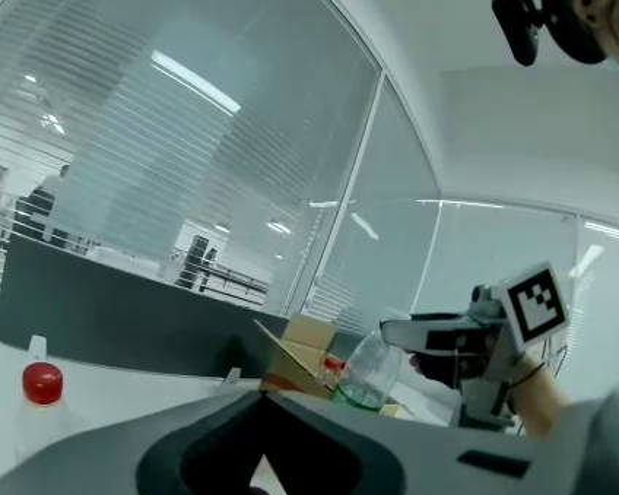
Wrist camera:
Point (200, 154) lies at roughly 529 mm from the camera.
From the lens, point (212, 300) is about 522 mm away.
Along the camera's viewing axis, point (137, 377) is 368 mm out.
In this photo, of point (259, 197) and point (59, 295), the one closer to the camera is point (59, 295).
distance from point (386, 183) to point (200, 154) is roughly 950 mm
